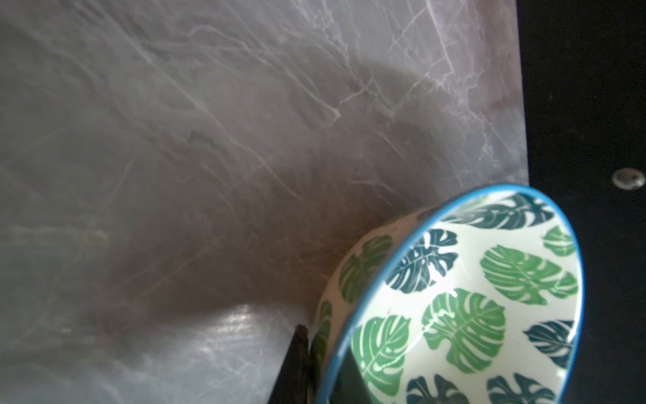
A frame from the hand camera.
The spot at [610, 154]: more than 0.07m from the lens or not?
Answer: yes
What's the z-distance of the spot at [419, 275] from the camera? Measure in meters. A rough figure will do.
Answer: 0.14
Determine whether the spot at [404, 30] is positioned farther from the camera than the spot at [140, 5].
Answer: yes
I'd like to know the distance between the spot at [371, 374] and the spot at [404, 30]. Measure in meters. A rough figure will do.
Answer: 0.15
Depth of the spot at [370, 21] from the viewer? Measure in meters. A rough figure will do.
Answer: 0.11
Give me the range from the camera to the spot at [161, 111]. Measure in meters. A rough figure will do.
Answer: 0.08
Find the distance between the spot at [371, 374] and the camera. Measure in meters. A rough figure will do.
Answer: 0.13
